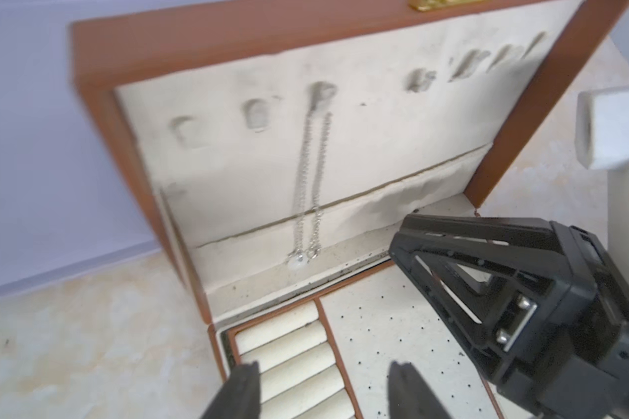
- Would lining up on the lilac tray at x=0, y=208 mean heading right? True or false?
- False.
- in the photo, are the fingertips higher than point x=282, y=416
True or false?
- True.
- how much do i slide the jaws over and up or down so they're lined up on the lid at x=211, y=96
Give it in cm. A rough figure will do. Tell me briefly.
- 3 centimeters left and 6 centimeters up, roughly.
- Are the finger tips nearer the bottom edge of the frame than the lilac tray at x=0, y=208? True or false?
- True.
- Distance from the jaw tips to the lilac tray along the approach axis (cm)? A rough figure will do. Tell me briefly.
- About 15 centimeters, forward only.
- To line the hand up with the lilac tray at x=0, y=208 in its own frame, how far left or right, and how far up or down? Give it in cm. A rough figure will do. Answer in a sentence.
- Shift 23 centimeters left and 4 centimeters down.
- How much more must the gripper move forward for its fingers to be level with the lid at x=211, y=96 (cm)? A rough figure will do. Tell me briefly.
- 5 centimeters forward.
